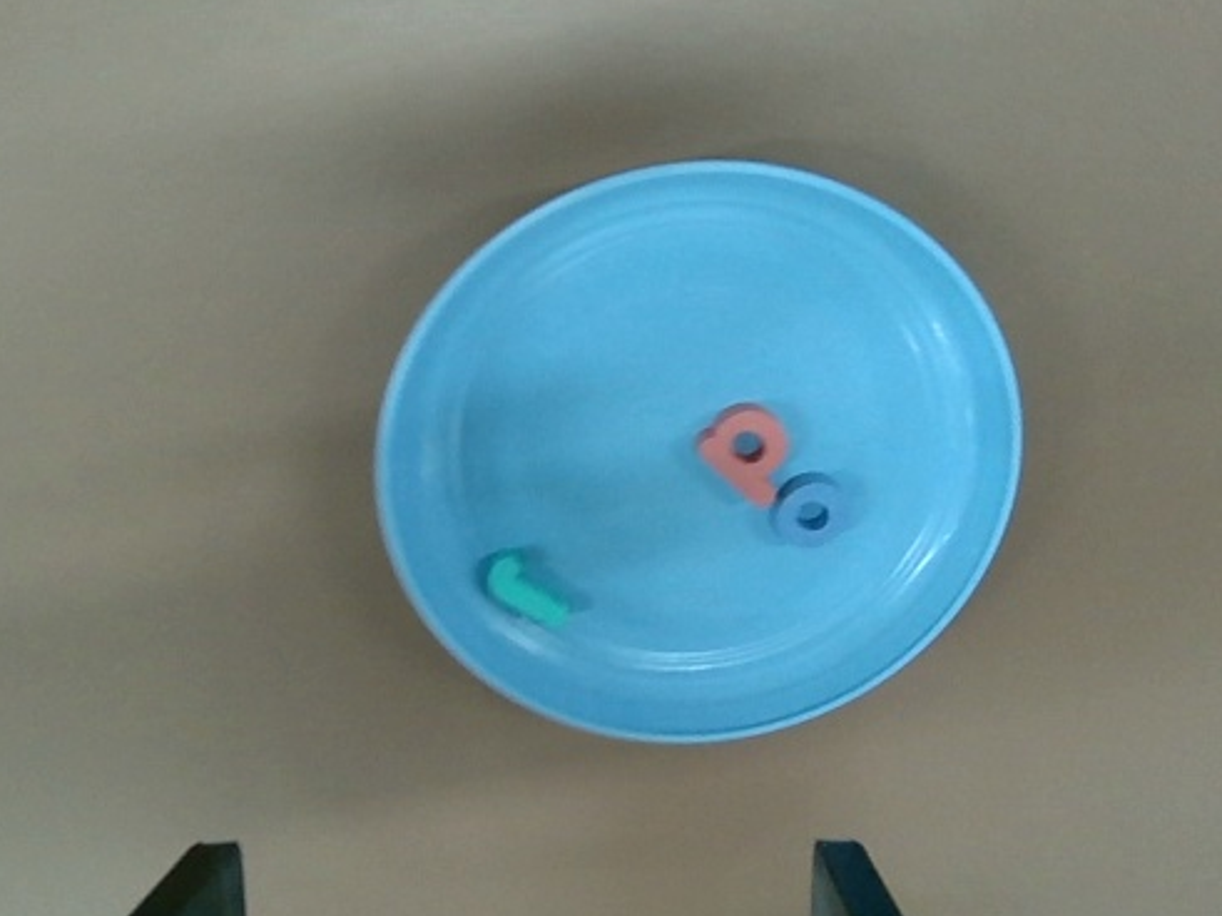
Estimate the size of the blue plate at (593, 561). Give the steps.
Actual size ≈ 19.7 cm
Opposite edges: (377, 451), (1019, 451)
Size in the image = 1019 - 377 = 642 px
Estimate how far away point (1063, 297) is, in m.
0.304
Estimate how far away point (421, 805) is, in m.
0.396
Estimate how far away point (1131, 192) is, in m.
0.290
